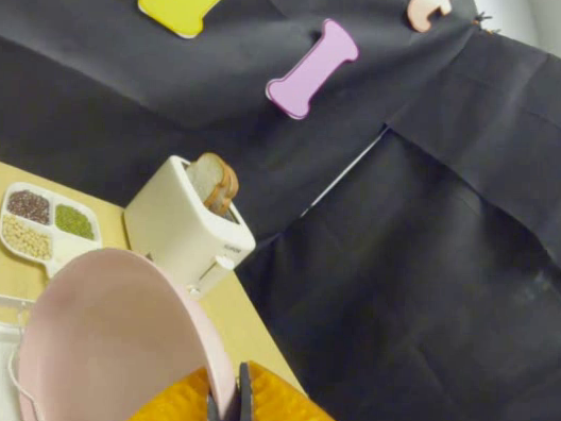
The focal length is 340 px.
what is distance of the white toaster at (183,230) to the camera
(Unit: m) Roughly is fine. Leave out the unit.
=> 0.44
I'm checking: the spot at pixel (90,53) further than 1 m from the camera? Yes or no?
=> No
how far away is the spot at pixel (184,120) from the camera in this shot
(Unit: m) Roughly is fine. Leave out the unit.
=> 0.64
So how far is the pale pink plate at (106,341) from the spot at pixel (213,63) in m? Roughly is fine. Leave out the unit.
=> 0.58
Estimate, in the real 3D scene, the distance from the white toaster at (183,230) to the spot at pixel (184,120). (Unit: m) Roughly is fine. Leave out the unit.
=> 0.31
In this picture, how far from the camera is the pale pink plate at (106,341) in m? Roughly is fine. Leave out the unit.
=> 0.19
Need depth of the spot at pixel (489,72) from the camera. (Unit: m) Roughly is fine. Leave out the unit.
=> 0.85
